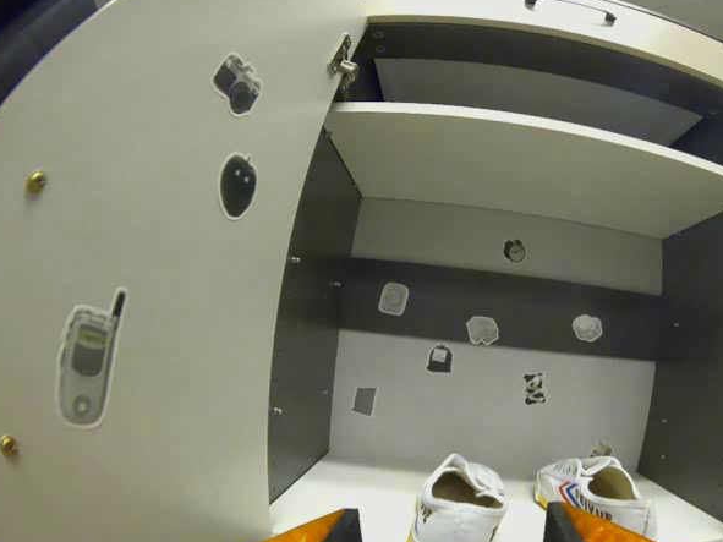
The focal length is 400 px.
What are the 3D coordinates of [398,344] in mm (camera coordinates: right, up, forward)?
(50, -117, 540)

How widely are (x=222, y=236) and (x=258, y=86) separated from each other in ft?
0.360

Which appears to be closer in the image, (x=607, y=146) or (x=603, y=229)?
(x=607, y=146)

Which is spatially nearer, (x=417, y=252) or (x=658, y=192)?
(x=658, y=192)

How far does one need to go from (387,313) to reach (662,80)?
53.0 centimetres

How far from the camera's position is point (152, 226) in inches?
6.23

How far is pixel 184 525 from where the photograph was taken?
15.7cm

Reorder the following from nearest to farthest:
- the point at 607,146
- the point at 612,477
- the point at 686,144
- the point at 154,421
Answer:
the point at 154,421, the point at 612,477, the point at 607,146, the point at 686,144

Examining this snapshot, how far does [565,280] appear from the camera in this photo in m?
0.507

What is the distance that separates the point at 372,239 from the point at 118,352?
1.521 ft

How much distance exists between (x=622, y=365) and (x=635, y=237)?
22.8 centimetres

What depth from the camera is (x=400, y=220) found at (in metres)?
0.574

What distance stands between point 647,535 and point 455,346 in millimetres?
377

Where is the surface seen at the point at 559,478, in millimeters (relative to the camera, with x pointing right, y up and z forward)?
(199, -243, 313)

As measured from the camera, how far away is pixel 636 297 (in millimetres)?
477

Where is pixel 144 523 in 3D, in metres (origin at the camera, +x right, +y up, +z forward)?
(-0.115, -0.123, 0.129)

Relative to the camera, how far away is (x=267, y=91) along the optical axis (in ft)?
0.756

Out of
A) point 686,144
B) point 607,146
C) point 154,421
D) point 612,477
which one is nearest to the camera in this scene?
point 154,421

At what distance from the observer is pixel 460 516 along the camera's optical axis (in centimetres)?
21.3

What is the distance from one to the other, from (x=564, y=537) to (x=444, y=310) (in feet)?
1.477

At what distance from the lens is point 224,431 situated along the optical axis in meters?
0.219

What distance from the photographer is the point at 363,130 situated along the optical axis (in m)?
0.405

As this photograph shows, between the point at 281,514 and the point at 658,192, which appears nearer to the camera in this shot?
the point at 281,514
